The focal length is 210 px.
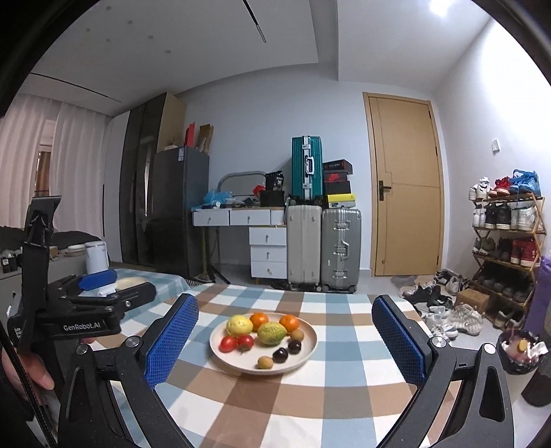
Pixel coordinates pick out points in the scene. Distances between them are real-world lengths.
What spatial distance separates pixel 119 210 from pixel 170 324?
3235 millimetres

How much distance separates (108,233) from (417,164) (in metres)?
4.34

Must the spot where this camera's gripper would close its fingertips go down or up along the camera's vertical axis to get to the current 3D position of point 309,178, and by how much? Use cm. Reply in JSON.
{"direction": "up", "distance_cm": 57.3}

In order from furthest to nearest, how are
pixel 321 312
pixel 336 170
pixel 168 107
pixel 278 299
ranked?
pixel 168 107 > pixel 336 170 > pixel 278 299 > pixel 321 312

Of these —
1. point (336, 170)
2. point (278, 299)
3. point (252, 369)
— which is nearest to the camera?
point (252, 369)

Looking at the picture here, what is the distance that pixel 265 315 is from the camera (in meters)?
0.42

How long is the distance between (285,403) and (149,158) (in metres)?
2.83

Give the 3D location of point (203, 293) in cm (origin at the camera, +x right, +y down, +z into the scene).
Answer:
(-26.2, 17.7, 62.9)

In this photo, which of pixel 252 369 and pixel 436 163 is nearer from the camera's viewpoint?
pixel 252 369

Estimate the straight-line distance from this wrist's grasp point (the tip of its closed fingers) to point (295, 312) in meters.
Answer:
0.42

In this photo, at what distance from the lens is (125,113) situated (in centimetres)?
210.2

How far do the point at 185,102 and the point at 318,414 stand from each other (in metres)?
3.48

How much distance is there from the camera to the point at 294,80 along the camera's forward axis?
2133 millimetres

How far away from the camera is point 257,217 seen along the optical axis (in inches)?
75.45

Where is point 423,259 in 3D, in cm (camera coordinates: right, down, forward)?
(165.4, 25.4, 214.4)

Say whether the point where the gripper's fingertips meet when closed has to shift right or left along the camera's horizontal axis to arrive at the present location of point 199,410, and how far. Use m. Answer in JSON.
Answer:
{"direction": "left", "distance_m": 0.114}

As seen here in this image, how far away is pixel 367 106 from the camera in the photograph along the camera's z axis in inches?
79.97

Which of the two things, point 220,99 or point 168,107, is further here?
point 220,99

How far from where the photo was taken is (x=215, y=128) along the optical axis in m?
2.38

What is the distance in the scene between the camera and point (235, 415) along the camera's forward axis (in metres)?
0.19

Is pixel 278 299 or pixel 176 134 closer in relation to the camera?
pixel 278 299

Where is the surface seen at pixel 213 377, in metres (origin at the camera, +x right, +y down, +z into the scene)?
(-0.112, 0.217, 0.264)

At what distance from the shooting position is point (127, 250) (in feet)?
7.72

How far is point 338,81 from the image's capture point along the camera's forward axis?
2.04 meters

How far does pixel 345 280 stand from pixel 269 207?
94.5 centimetres

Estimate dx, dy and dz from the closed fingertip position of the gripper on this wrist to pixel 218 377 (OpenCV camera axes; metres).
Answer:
(-0.105, 0.180, 0.137)

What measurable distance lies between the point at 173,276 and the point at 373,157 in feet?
7.34
